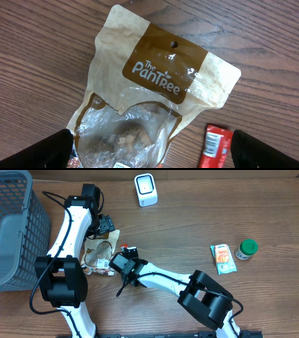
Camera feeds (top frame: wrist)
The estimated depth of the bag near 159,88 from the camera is 154 millimetres.
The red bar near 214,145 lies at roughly 194 millimetres from the camera.
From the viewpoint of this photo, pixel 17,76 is 189 millimetres away.
